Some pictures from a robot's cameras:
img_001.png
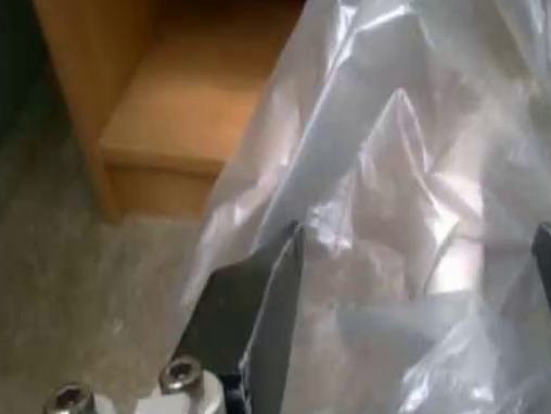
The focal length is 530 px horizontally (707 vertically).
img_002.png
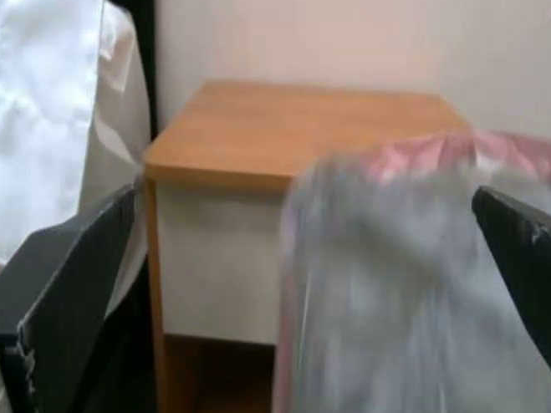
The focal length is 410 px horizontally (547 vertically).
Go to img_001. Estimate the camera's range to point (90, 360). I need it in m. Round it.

~0.43 m.

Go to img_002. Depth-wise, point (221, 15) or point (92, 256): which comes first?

Point (92, 256).

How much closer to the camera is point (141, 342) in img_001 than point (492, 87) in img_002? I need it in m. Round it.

0.26 m.

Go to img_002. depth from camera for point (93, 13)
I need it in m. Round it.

~0.14 m.

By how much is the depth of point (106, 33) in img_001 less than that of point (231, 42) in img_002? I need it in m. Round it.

0.22 m.

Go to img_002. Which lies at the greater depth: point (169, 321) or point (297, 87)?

Point (297, 87).

